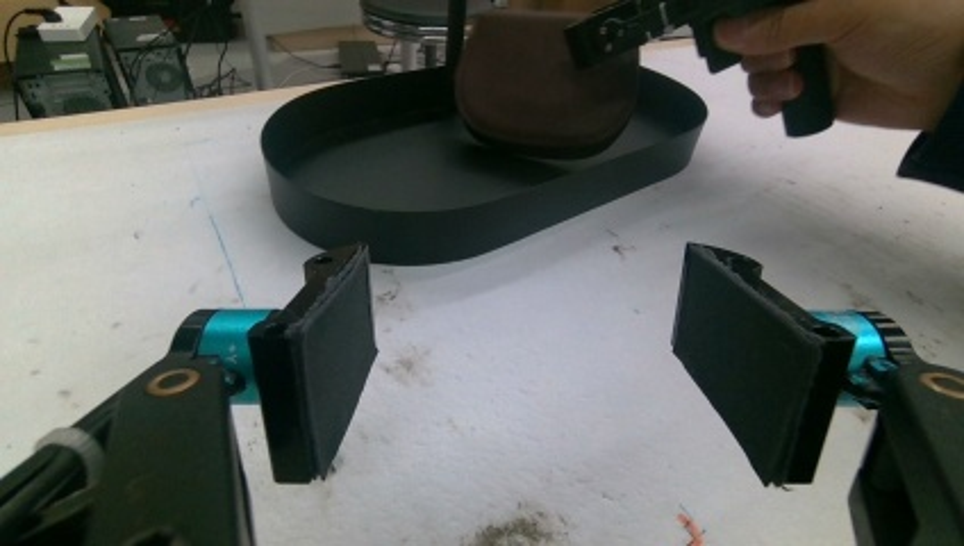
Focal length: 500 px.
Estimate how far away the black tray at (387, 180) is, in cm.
30.0
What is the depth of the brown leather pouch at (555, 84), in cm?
29.4
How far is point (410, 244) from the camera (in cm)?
22.1
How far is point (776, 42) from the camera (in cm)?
23.6
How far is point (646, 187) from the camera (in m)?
0.302
